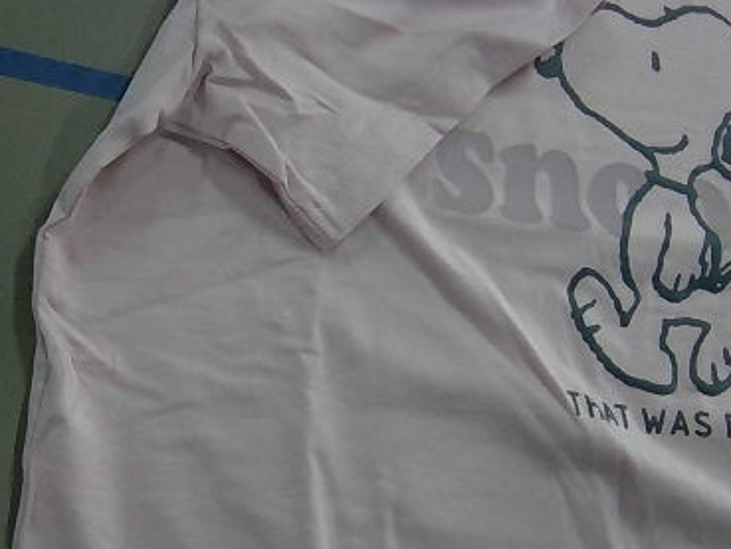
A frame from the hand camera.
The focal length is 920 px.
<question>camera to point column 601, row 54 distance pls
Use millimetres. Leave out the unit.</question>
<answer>406</answer>
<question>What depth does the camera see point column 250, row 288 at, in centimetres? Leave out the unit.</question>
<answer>32.6</answer>
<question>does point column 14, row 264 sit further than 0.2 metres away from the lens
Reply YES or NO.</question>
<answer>YES</answer>
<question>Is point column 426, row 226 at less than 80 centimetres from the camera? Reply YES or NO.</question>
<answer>YES</answer>
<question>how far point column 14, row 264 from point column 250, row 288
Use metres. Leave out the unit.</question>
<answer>0.081</answer>
